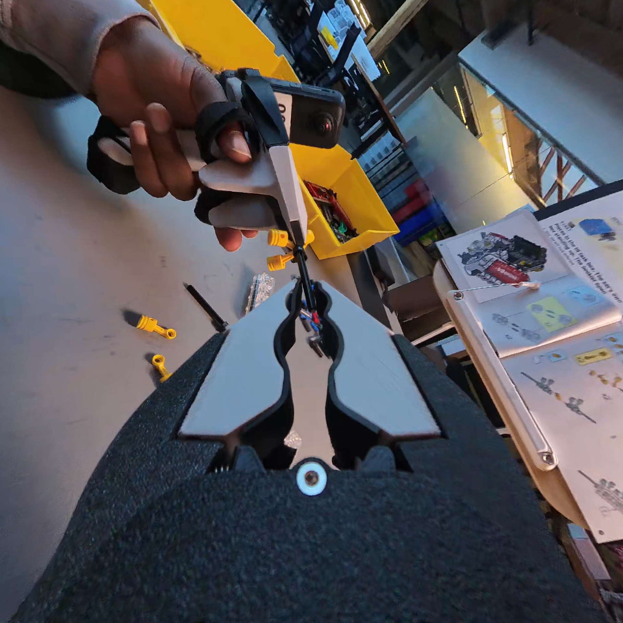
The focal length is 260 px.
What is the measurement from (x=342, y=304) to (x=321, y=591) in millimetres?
87

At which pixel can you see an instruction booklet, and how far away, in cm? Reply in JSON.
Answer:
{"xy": [539, 303], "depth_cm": 31.5}

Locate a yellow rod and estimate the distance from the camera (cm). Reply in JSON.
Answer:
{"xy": [160, 365], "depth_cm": 17.9}

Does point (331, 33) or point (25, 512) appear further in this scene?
point (331, 33)

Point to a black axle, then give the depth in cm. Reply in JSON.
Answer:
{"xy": [205, 308], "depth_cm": 23.2}

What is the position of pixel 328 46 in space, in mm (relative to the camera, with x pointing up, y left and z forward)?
(4011, -253, 3952)

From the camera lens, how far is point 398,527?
45 millimetres

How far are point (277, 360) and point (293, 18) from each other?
6.95m

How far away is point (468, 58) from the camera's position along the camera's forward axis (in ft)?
14.78

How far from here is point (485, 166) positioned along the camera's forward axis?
4162 mm

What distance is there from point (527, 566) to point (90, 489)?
3.22 inches

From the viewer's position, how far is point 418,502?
0.159 feet

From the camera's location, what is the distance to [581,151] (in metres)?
3.20

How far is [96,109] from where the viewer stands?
24.3 centimetres

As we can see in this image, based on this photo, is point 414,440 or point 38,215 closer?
point 414,440

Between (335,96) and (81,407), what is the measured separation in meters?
0.29

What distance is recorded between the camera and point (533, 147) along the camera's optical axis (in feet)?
13.18

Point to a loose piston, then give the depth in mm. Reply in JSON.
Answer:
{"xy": [155, 327], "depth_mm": 188}

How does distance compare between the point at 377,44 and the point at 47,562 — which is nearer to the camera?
the point at 47,562

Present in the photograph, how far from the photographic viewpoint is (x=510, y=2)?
4.04m

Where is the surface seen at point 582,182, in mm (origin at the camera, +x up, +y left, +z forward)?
(1702, -3568, 3441)
